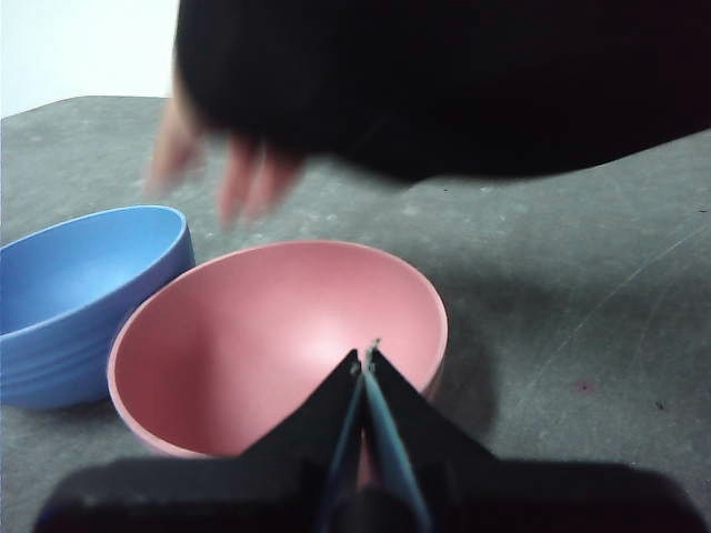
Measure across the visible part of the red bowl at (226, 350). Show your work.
Physical size ≈ 14.6 cm
Edge pixels: (112, 394), (433, 286)
Size in pixels = sqrt((433 - 112)^2 + (394 - 286)^2) = 339 px
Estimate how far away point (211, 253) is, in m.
0.430
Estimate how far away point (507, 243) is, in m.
0.413
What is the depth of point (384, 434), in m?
0.096
